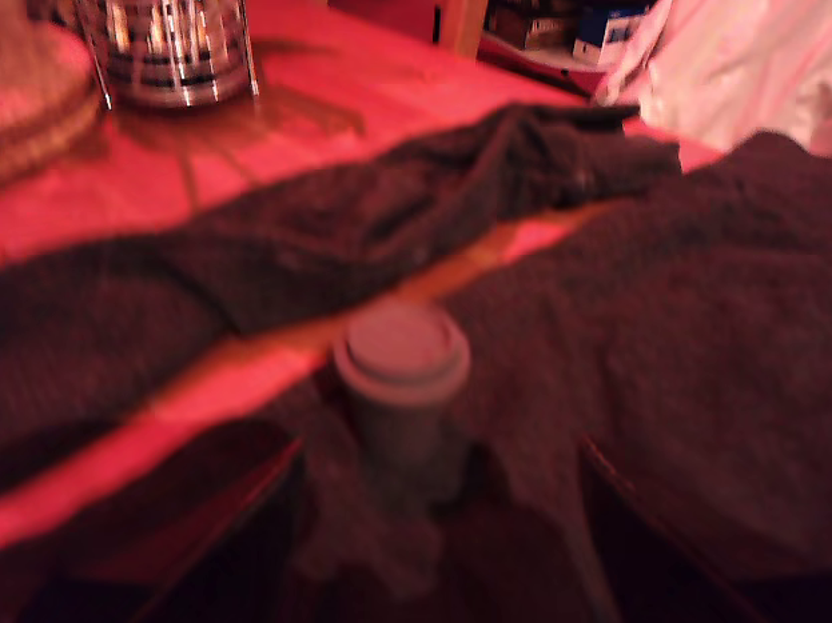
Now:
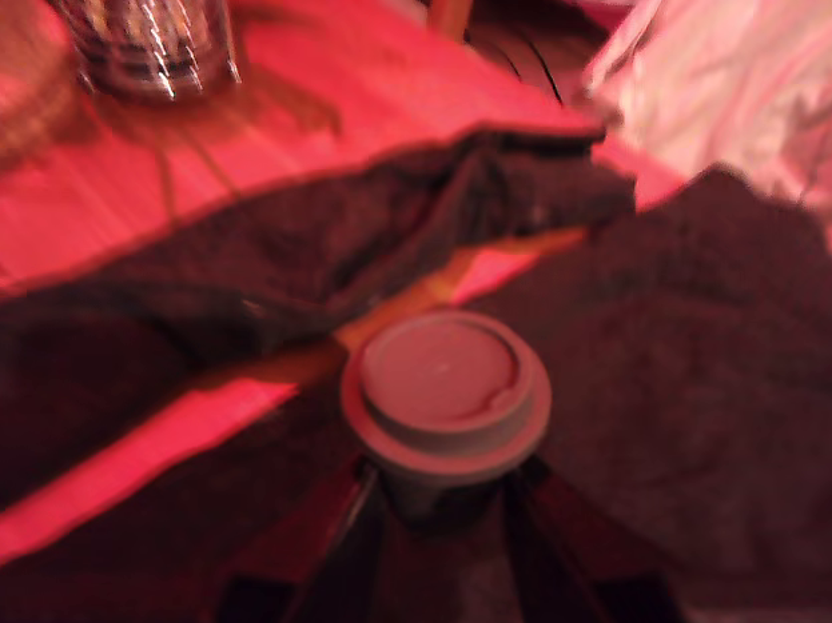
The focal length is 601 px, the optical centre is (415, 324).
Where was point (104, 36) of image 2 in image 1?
[127, 52]
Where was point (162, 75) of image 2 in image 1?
[185, 87]
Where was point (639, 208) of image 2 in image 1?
[685, 171]
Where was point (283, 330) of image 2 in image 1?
[322, 285]
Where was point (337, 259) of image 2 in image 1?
[375, 218]
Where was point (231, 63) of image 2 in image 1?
[252, 83]
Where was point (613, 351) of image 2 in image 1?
[686, 300]
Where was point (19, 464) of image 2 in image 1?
[30, 436]
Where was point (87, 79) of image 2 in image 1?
[108, 98]
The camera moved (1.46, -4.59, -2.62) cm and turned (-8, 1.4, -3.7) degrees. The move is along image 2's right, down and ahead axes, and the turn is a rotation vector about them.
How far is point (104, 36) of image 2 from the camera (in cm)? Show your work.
Match in image 1: (127, 52)
Lens distortion: small
Corrected for the turn = (127, 52) rotated by (8, -1.4, 3.7) degrees = (107, -82)
Disparity in y = -82 - 36 = -118 px
Pixels from centre = -82 - 324 = -406 px
Depth = (focal length * move down - pixels from centre * move ahead) / disparity = (601 * (-4.59) - (-406) * (-2.62)) / (-118) = (-2758.59 - 1063.72) / (-118) = -3822.31 / (-118) = 32.4 cm
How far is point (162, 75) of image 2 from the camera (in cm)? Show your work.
Match in image 1: (185, 87)
Lens distortion: small
Corrected for the turn = (185, 87) rotated by (8, -1.4, 3.7) degrees = (171, -36)
Disparity in y = -36 - 75 = -111 px
Pixels from centre = -36 - 324 = -360 px
Depth = (focal length * move down - pixels from centre * move ahead) / disparity = (601 * (-4.59) - (-360) * (-2.62)) / (-111) = (-2758.59 - 943.2) / (-111) = -3701.79 / (-111) = 33.3 cm
